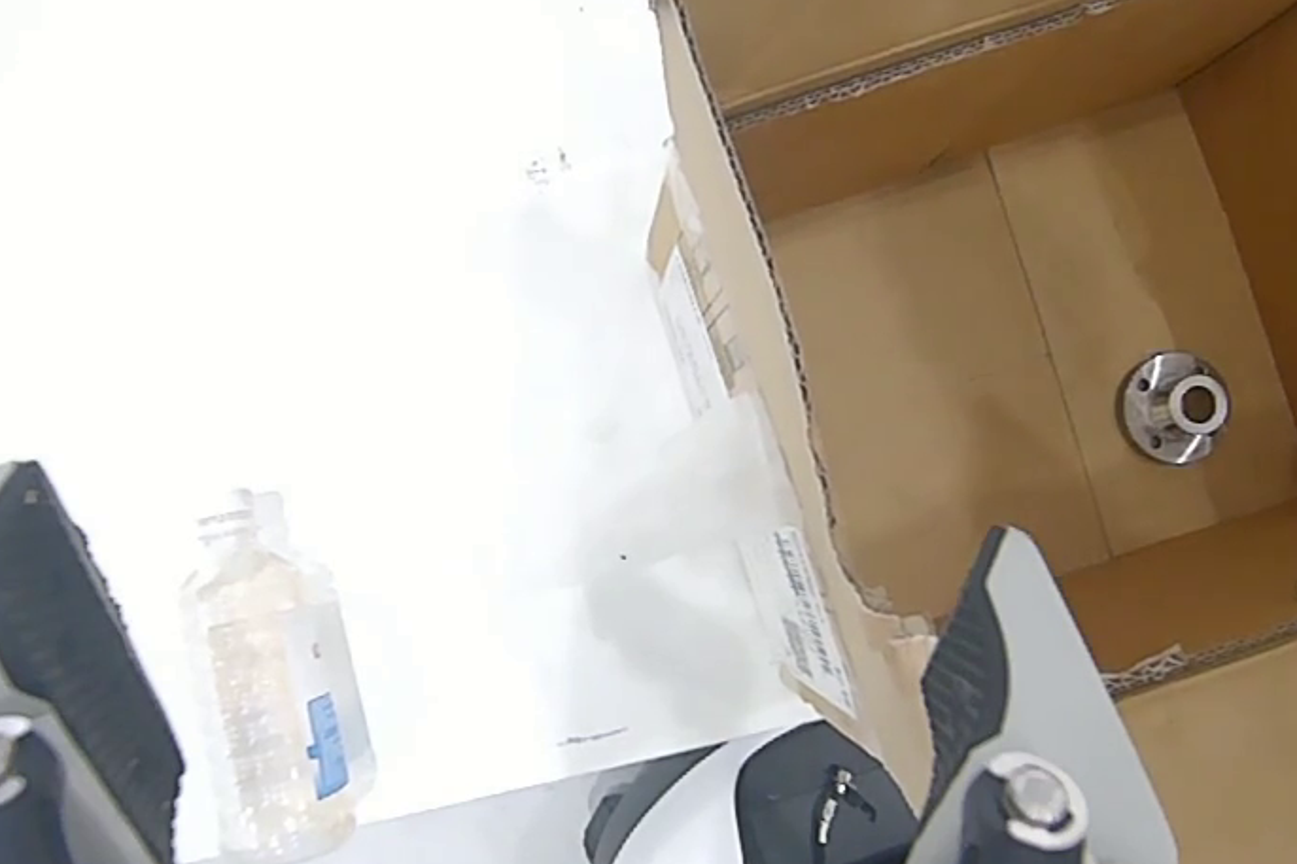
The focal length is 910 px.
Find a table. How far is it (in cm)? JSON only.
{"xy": [205, 55], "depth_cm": 48.2}
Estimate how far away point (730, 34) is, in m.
0.285
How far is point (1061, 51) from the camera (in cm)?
34.5
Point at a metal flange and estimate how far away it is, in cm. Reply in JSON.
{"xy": [1178, 405], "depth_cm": 43.7}
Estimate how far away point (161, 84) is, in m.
0.483
